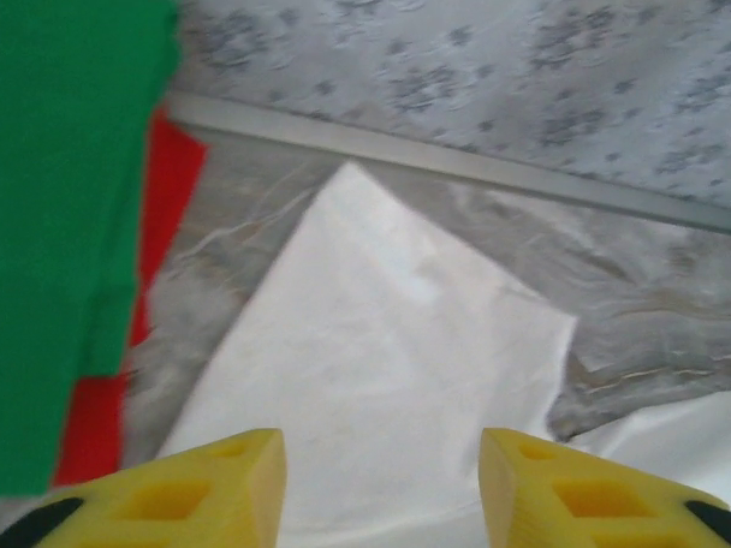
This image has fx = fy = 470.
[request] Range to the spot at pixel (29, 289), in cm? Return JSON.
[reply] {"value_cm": 17.5}
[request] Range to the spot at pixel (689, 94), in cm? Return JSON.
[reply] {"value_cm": 29.4}
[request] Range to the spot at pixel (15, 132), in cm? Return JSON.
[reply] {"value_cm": 17.6}
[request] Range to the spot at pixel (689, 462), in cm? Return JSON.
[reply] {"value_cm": 31.7}
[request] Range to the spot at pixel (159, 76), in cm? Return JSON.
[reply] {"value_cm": 19.8}
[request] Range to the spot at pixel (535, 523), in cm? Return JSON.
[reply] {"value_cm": 6.1}
